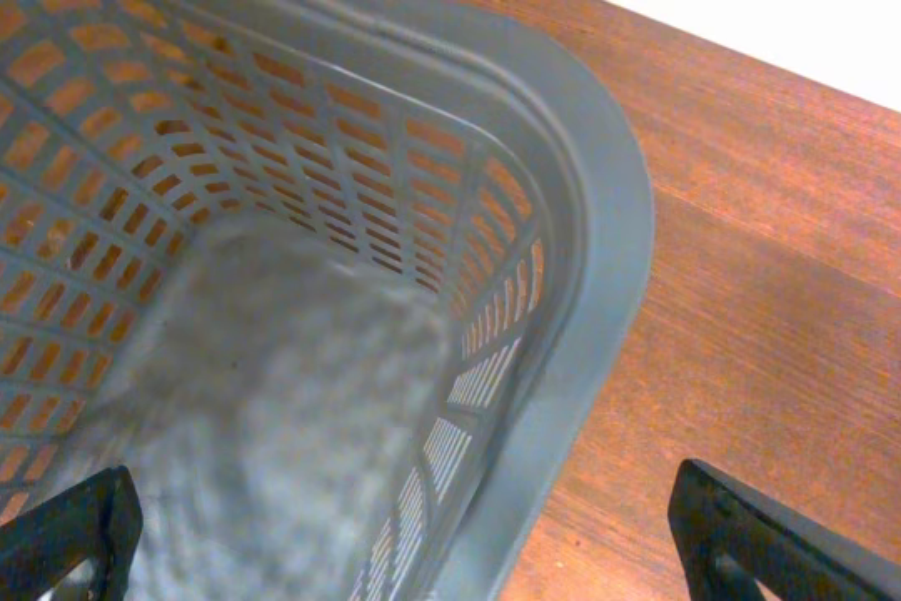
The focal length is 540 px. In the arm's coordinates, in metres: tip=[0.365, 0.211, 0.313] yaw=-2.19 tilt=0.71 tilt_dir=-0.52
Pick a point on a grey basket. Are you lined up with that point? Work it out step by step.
Grey basket: at (97, 124)
Where the gripper would land if lowered straight down: (444, 452)
Error right in the image: about -0.191 m
Error up in the image: about 0.181 m
Image right, in the arm's axes = (cos(yaw), sin(yaw)) = (cos(-2.19), sin(-2.19)) = (-0.580, -0.814)
Image up, in the arm's axes = (-sin(yaw), cos(yaw)) = (0.814, -0.580)
Move = error right * image right + error up * image up = -0.191 * (-0.580, -0.814) + 0.181 * (0.814, -0.580) = (0.258, 0.050) m
Goal = tip + move = (0.365, 0.211) + (0.258, 0.050) = (0.623, 0.261) m
Distance to move = sqrt(0.258^2 + 0.050^2) = 0.263 m
Lined up (within 0.02 m)? 0.263 >= 0.02, so no
